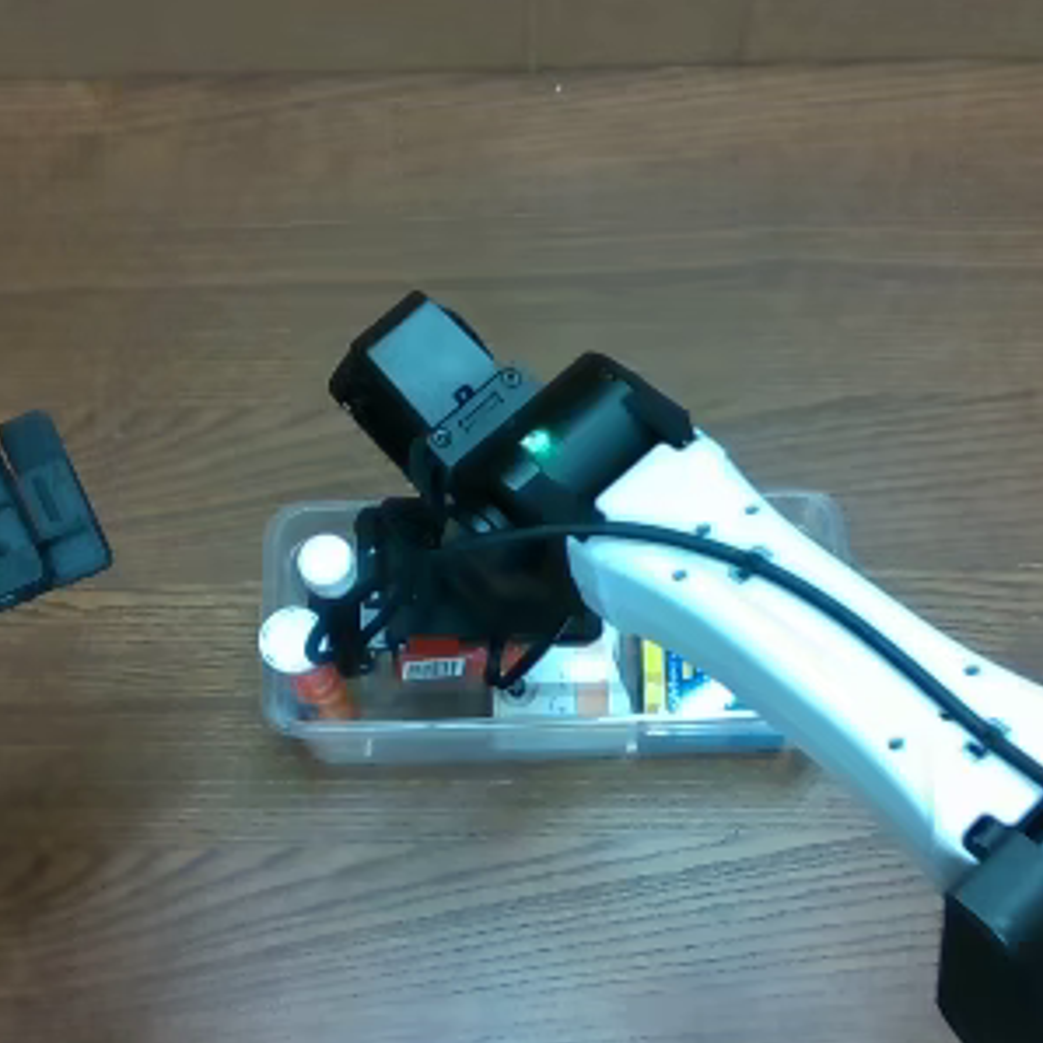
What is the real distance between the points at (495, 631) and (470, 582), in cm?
5.5
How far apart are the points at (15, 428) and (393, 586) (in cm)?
18.5
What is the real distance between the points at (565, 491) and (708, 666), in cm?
7.8
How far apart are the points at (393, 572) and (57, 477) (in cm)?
16.9
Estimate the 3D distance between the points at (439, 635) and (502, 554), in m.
0.165
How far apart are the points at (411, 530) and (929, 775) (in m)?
0.326
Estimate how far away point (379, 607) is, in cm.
74.8
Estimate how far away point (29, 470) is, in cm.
61.9
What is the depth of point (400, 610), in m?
0.729
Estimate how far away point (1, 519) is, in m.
0.598
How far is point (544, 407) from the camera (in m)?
0.579
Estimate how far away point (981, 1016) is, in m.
0.502
